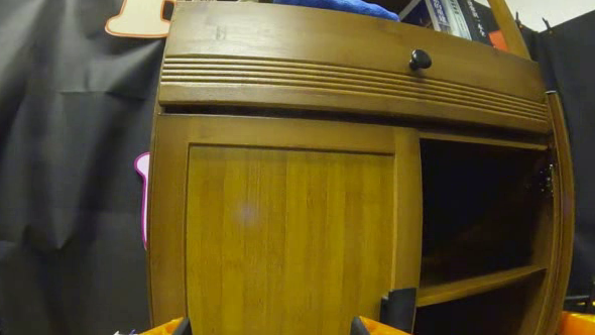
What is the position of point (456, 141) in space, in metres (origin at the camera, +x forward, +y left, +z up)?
(0.359, -0.194, 0.036)

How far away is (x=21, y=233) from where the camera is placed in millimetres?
392

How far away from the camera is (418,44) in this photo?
1.165 ft

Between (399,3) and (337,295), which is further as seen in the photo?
(399,3)

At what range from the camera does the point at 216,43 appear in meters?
0.295

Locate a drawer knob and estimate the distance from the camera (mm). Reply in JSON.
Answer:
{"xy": [421, 60], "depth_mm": 328}

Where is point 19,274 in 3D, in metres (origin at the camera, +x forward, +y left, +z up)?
(0.373, 0.478, -0.212)

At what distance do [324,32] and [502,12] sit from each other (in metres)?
0.419

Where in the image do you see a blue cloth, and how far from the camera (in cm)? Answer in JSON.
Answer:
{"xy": [334, 1], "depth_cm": 36.4}

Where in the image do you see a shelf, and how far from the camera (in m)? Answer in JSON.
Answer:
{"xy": [480, 283], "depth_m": 0.353}

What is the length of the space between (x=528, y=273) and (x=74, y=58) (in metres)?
0.936

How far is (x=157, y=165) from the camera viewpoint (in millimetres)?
262

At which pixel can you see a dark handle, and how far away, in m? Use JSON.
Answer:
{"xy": [399, 309], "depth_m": 0.279}

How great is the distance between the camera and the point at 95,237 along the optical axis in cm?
50.9

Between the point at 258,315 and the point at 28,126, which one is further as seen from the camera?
the point at 28,126

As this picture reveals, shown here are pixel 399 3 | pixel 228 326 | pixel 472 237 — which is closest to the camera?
pixel 228 326

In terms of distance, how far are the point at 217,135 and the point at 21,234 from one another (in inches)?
17.55

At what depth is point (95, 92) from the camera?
53.0cm

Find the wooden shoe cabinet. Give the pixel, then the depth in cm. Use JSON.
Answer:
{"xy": [334, 77], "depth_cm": 31.7}

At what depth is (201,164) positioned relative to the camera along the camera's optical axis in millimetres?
273

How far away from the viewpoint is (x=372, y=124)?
1.065 feet

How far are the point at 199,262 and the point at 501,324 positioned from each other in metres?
0.545
